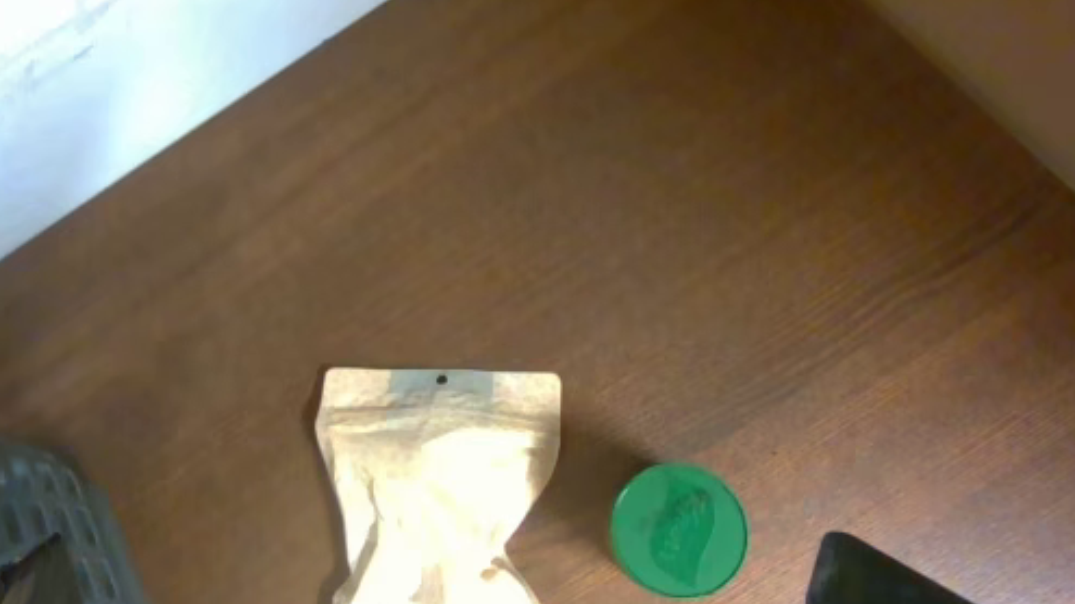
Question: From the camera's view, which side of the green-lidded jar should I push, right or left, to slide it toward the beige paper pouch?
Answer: right

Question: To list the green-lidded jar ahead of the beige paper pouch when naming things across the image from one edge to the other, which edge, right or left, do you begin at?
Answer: right

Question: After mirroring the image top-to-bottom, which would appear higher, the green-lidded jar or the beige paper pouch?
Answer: the green-lidded jar

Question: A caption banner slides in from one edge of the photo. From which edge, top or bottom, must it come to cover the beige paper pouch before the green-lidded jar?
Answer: top

